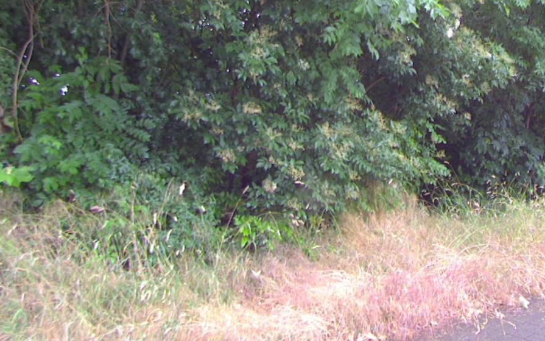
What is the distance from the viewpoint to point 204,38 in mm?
5004

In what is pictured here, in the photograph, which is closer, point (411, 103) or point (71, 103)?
point (71, 103)

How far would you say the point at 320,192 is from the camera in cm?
521

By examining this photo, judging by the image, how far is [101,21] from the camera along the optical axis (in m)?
4.99

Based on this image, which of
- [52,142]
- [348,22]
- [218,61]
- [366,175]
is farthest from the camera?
[366,175]

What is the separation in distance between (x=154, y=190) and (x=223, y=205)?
2.24ft

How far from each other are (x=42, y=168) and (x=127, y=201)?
2.00ft

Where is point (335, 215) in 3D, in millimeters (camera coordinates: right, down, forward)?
(618, 411, 5798)

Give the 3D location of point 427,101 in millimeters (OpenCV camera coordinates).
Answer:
(1481, -627, 5622)

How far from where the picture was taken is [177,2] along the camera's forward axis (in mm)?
4791

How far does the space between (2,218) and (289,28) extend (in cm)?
245

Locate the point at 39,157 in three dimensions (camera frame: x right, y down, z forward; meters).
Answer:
(-1.56, -0.09, 4.24)

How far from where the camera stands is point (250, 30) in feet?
16.9

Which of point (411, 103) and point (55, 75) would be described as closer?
point (55, 75)

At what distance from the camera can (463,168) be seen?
26.6ft

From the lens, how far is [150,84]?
4961mm

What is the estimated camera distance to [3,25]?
14.2ft

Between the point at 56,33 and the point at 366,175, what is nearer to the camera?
the point at 56,33

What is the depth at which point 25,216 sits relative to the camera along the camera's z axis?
4.34 m

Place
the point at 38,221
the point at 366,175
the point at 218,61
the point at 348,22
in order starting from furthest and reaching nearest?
the point at 366,175 → the point at 218,61 → the point at 38,221 → the point at 348,22

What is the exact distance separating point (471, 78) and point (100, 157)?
418 centimetres

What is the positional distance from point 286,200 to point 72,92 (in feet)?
5.93

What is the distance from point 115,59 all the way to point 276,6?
4.34ft
